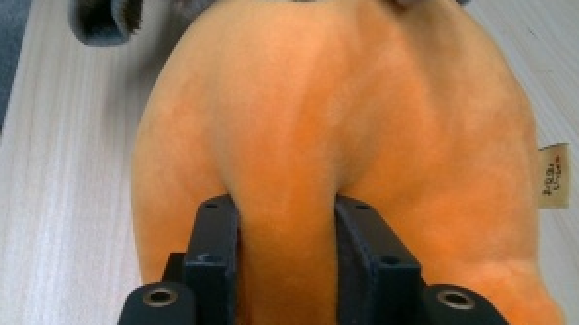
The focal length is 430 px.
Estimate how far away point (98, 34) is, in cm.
17.0
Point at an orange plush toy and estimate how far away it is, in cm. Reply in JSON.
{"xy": [333, 92], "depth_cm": 8.6}
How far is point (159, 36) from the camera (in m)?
0.244
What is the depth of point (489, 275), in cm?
9.4
